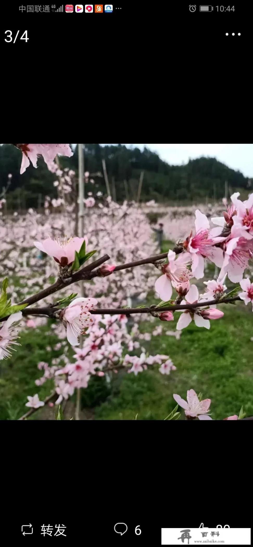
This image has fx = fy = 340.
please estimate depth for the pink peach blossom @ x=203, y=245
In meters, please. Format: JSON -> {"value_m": 0.239}
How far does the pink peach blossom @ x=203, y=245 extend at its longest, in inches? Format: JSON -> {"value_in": 1.7}
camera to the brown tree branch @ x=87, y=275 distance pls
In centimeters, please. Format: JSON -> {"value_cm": 24.0}
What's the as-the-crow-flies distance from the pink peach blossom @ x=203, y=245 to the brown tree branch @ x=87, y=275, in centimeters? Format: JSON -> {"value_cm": 8.4}
